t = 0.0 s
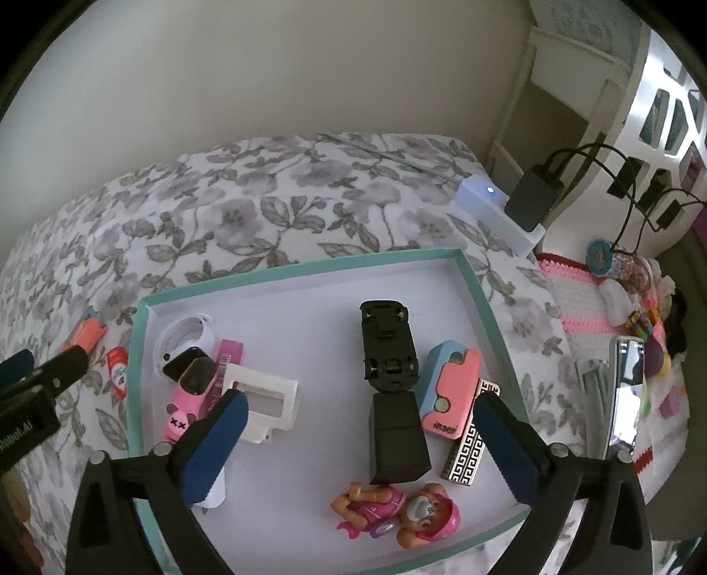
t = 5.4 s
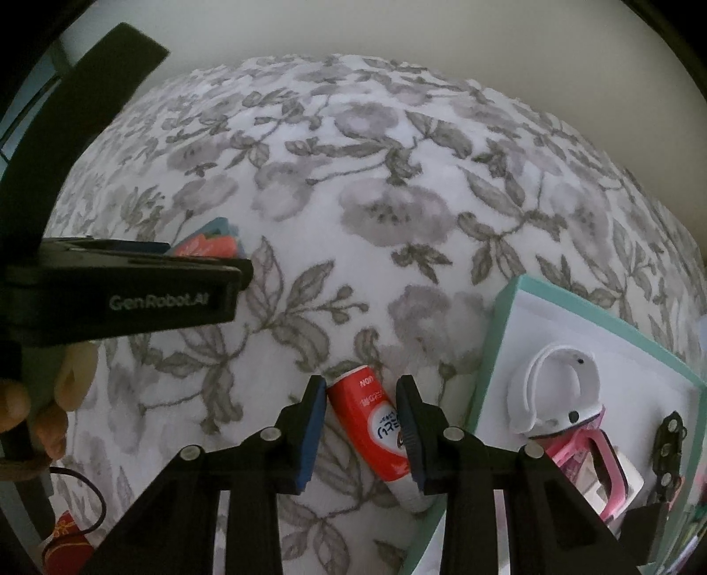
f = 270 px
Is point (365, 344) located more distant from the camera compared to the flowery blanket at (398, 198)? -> No
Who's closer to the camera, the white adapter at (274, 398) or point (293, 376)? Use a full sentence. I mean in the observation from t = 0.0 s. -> The nearer to the camera, of the white adapter at (274, 398) and point (293, 376), is the white adapter at (274, 398).
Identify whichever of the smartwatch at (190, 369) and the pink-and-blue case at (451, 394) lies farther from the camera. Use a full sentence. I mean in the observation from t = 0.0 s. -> Looking at the smartwatch at (190, 369) and the pink-and-blue case at (451, 394), the one further back is the pink-and-blue case.
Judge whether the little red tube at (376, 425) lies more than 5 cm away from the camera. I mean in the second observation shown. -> Yes
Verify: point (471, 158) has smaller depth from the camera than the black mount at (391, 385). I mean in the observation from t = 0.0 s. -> No
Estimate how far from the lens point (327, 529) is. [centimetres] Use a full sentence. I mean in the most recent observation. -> From the lens, point (327, 529) is about 10.7 cm away.
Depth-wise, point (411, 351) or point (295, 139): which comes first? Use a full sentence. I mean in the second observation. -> Between point (411, 351) and point (295, 139), the one closer to the camera is point (411, 351).
